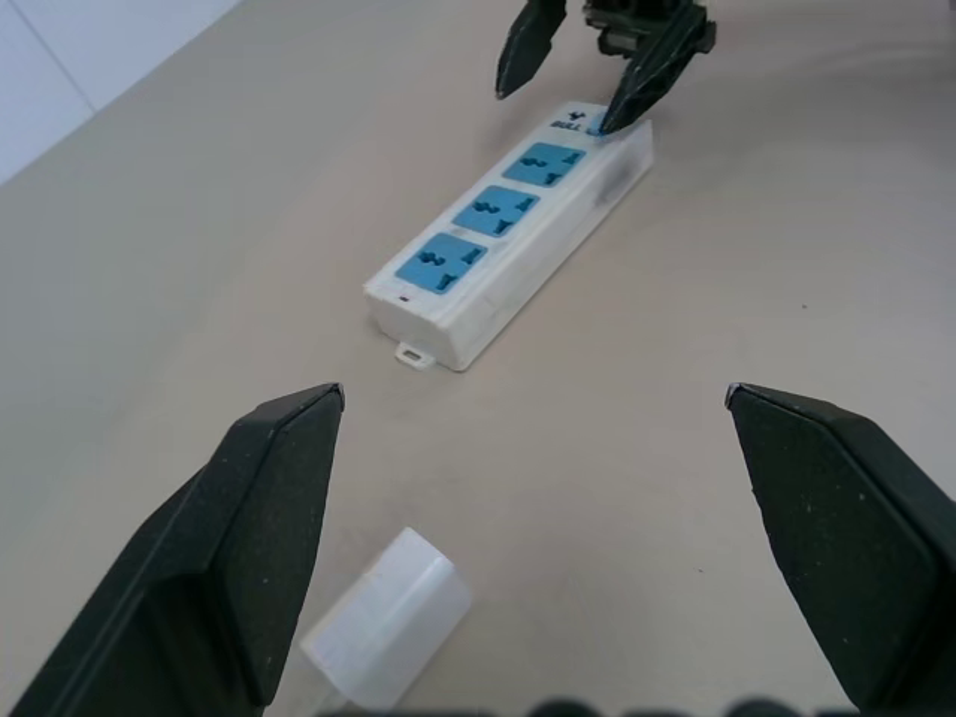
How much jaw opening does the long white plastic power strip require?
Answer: ~6.2 cm
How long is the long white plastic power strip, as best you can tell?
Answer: ~14.9 cm
